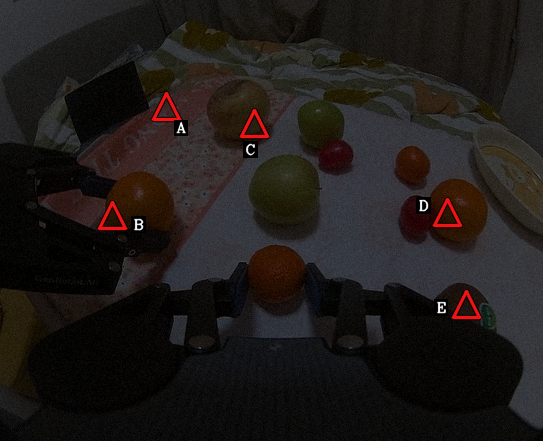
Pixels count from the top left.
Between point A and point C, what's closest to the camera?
Point C is nearer the lens.

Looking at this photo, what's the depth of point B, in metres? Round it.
I'd estimate 0.16 meters.

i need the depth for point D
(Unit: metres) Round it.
0.17 meters.

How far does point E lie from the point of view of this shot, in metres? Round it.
It's 0.11 meters away.

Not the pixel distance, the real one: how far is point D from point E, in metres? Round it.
I get 0.08 meters.

